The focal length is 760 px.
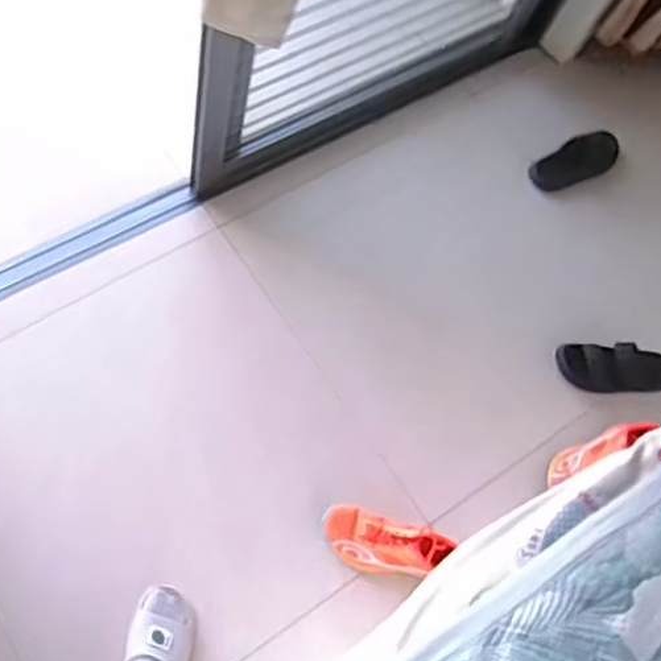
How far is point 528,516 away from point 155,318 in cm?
80.2

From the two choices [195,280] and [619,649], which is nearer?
[619,649]

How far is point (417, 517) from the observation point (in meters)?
1.509

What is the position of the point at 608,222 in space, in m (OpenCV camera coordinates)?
(0.659, -0.264, 1.921)

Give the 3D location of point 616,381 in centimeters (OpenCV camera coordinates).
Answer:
(59.5, 10.6, 170.7)

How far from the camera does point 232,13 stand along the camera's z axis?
1.125 m

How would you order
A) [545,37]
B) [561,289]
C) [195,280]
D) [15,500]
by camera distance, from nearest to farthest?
[15,500], [195,280], [561,289], [545,37]

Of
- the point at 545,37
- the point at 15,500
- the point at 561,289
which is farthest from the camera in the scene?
the point at 545,37

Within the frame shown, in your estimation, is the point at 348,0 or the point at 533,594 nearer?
the point at 533,594

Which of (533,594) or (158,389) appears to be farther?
(158,389)

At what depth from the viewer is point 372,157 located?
171.9 centimetres

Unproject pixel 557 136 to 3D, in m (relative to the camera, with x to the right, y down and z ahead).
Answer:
(0.553, -0.484, 1.953)

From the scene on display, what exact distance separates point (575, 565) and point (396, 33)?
121.4 cm

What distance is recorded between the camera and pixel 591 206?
6.321 feet

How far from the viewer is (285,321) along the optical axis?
1551mm

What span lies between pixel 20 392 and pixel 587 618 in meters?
1.089

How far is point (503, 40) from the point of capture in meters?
1.982

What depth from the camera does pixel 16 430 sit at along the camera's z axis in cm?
146.2

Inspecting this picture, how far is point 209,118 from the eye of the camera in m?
1.495

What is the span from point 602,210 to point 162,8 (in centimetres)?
169.3

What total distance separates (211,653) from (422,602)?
47.7cm

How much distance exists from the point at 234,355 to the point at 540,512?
0.640 metres

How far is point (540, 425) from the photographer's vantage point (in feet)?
5.285
